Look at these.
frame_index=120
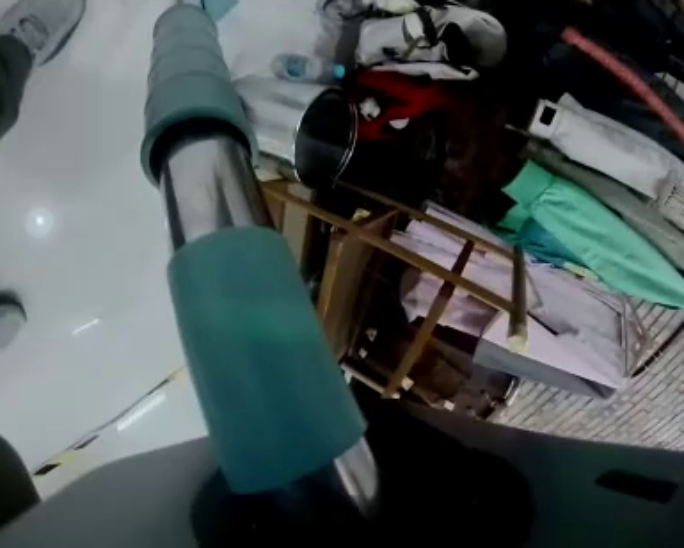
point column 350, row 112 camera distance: 55.8 cm
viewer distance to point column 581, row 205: 39.4 cm
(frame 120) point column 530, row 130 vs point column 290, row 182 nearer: point column 530, row 130
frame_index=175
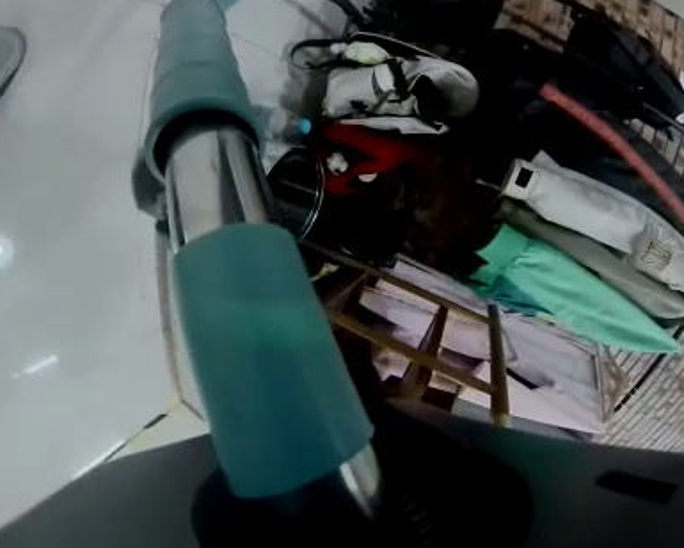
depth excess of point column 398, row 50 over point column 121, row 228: 8.4 cm
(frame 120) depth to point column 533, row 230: 63.3 cm
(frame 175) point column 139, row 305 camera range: 55.2 cm
